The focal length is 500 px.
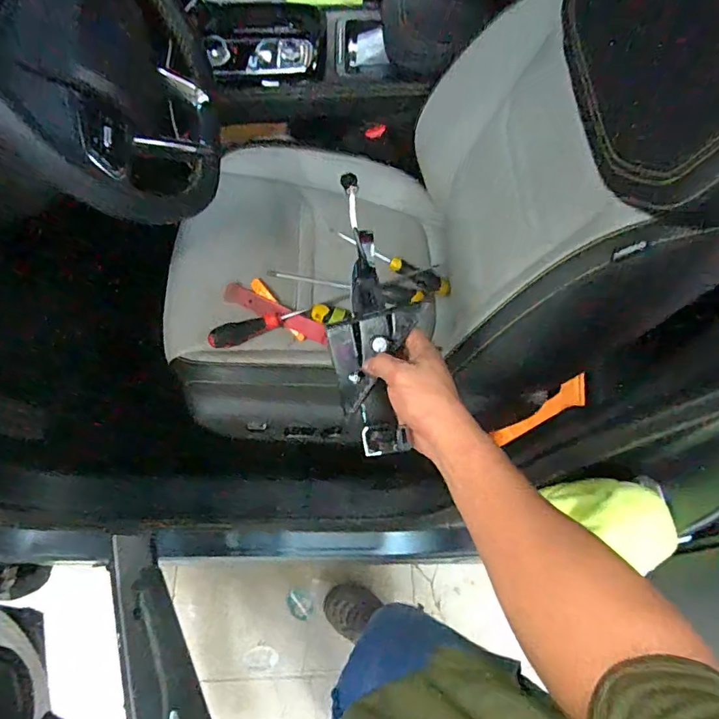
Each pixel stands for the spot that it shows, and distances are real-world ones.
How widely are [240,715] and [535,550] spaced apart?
1.140m

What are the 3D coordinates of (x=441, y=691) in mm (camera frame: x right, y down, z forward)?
(67, 273, 412)

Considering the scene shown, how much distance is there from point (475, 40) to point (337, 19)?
1.115ft

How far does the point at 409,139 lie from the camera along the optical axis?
0.936 m

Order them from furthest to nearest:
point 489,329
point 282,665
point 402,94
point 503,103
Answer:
point 282,665, point 402,94, point 503,103, point 489,329

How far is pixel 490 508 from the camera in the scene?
0.396 metres

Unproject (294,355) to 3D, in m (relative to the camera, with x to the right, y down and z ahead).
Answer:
(-0.106, -0.006, 0.822)

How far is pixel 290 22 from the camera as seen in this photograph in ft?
3.048

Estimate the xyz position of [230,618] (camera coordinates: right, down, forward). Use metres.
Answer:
(-0.320, 0.645, 1.247)

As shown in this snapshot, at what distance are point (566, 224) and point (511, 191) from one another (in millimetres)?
136

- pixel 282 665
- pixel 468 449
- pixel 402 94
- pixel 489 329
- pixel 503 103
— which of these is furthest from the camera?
pixel 282 665

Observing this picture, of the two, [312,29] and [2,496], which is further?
[312,29]

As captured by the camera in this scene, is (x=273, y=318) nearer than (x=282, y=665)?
Yes

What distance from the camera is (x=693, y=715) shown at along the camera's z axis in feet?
0.670

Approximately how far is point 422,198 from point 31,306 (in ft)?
2.220

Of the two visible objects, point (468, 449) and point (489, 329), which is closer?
point (468, 449)

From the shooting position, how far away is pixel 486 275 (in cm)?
72.8

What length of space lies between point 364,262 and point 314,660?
1078 mm

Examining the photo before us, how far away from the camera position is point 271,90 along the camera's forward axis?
905 millimetres

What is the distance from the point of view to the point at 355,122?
937mm

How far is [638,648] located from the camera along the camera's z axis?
29.8 cm

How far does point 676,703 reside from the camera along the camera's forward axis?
0.216m

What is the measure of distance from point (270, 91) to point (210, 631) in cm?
121.9
